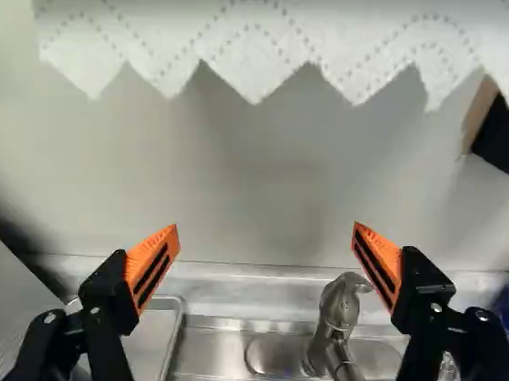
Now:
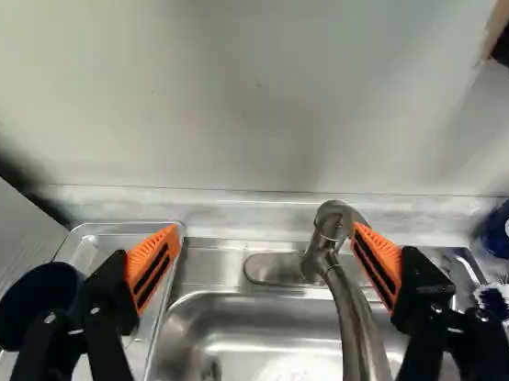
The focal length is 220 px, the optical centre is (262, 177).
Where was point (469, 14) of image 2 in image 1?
[445, 121]
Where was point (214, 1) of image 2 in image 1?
[228, 113]
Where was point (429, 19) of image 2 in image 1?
[410, 126]
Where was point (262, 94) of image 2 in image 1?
[267, 180]
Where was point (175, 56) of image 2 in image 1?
[191, 151]
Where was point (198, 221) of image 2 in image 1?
[199, 297]
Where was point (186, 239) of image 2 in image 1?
[184, 317]
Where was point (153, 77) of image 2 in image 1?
[171, 166]
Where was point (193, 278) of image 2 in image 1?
[190, 367]
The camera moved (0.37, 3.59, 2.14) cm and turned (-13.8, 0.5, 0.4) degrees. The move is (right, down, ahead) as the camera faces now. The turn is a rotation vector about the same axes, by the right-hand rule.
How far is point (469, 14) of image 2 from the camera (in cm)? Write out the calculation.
Same point in image 1: (445, 121)
Lens distortion: too large to triangulate
Estimated depth: about 20.4 cm
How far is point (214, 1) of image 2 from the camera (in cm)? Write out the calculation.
Same point in image 1: (228, 113)
Lens distortion: small
Without the rotation = (228, 113) rotated by (13.8, -0.5, -0.4) degrees = (222, 50)
Parallax in y = 50 - 1 = 49 px
Pixels from centre = 50 - 177 = -127 px
Depth = (focal length * move down - pixels from centre * move ahead) / parallax = (220 * 3.59 - (-127) * 2.14) / 49 = (789.8 - (-271.78)) / 49 = 1061.58 / 49 = 21.7 cm
